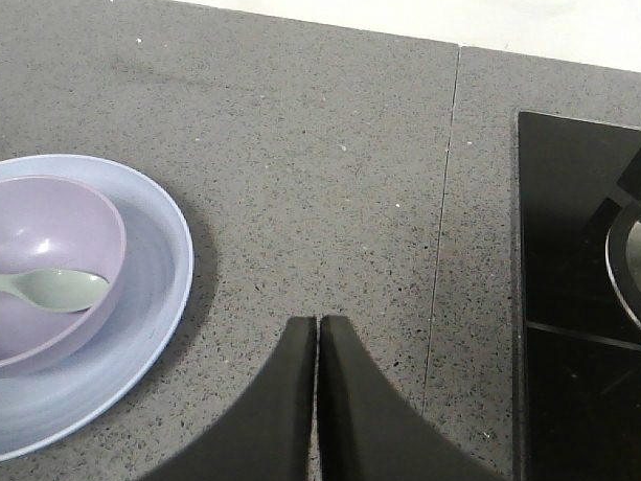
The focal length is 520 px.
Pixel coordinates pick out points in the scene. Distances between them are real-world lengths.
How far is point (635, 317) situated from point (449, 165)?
18.3 centimetres

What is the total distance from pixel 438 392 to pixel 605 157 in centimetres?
28.2

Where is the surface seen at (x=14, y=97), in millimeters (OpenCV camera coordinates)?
(-297, -139, 499)

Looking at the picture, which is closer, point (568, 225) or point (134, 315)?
point (134, 315)

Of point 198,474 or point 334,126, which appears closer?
point 198,474

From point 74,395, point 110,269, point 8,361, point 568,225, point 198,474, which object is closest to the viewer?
point 198,474

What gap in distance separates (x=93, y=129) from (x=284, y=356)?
442mm

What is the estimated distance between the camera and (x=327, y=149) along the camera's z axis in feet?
1.512

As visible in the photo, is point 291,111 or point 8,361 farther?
point 291,111

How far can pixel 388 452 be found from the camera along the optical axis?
0.068 metres

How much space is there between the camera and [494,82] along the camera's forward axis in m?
0.527

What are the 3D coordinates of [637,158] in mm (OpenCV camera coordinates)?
(246, -64, 402)

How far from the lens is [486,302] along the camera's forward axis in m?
0.368

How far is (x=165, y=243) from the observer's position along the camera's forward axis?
0.374 metres

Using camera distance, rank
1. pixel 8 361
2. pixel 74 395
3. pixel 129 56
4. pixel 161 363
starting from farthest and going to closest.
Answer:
pixel 129 56 → pixel 161 363 → pixel 74 395 → pixel 8 361

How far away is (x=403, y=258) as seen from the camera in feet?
1.275

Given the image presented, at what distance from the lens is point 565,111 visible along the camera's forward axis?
1.647ft

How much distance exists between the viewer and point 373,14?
0.581m

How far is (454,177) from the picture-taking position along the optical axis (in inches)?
17.46

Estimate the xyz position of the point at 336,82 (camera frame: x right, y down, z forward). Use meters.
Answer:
(0.016, -0.162, 0.523)

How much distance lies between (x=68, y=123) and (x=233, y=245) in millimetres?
217

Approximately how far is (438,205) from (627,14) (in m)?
0.323
